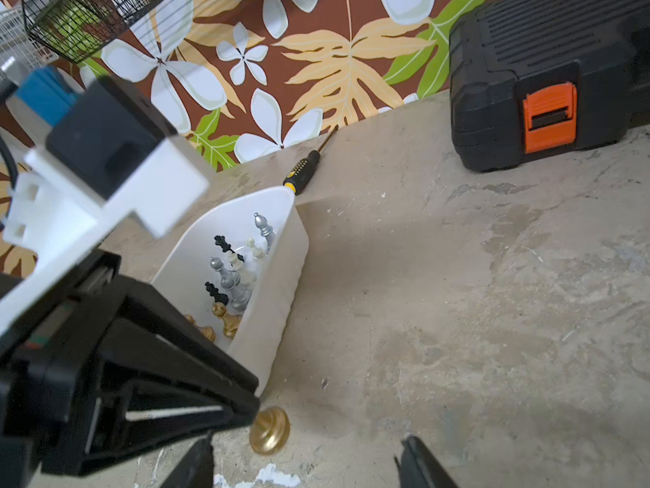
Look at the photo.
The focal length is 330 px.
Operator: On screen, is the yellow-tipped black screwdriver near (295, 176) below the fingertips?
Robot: No.
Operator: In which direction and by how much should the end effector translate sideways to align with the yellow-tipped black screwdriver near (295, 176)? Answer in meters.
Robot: 0.018 meters to the left.
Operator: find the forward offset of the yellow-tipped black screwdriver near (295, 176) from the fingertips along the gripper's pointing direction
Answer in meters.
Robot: Approximately 0.421 meters.
